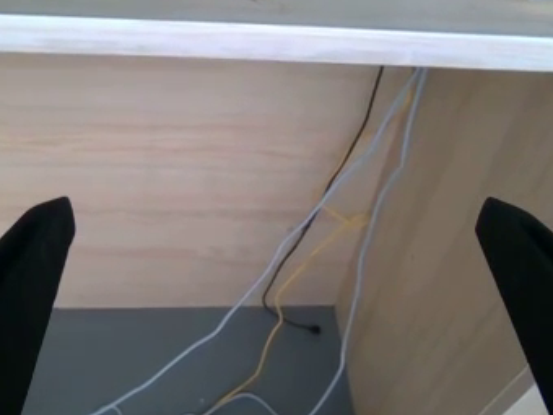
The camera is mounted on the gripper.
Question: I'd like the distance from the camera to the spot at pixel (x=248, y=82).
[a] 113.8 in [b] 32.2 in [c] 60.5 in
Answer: [b]

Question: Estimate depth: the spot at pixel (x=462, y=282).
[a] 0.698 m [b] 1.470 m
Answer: [a]

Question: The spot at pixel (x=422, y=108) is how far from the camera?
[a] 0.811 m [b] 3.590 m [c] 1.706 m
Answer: [a]

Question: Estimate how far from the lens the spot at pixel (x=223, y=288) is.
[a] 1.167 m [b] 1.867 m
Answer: [a]

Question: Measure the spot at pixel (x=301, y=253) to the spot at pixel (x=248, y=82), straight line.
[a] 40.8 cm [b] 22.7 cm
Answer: [a]

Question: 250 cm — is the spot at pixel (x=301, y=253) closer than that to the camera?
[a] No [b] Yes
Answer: [b]

